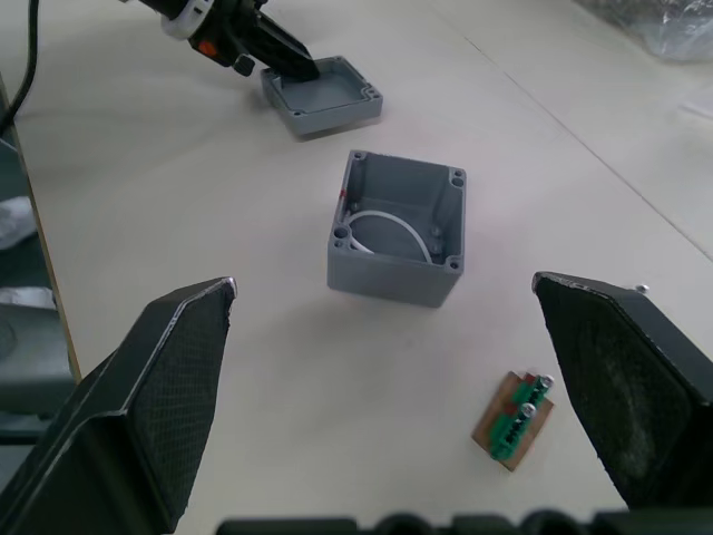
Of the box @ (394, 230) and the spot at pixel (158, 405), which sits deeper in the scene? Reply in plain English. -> The box @ (394, 230) lies farther out.
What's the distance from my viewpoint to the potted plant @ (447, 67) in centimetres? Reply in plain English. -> I can't find the potted plant in this picture.
